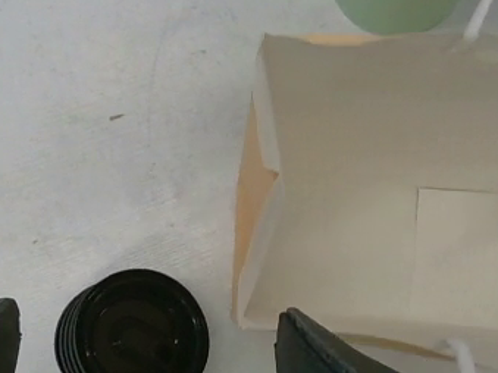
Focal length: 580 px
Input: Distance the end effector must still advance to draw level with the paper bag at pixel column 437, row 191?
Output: about 245 mm
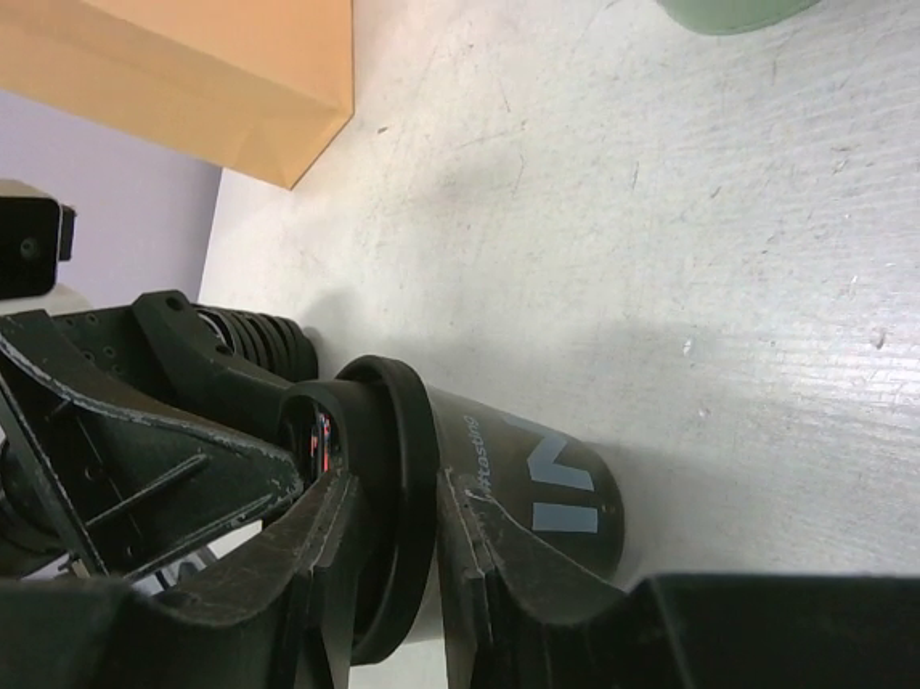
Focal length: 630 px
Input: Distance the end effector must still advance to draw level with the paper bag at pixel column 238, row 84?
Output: about 355 mm
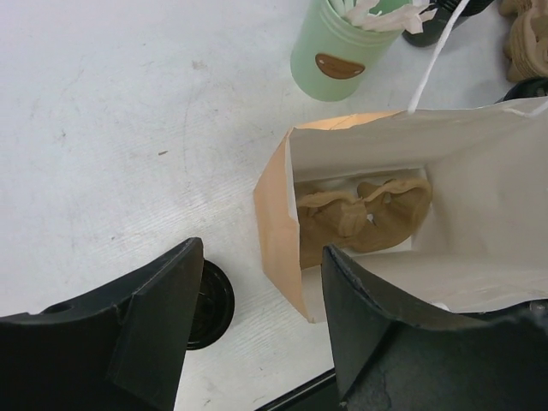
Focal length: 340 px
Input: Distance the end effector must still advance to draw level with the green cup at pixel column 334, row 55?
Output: about 282 mm
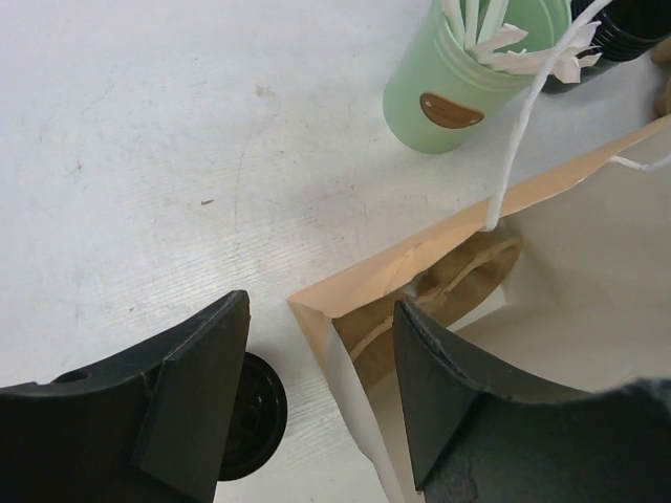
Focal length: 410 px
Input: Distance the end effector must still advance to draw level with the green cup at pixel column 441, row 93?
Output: about 238 mm
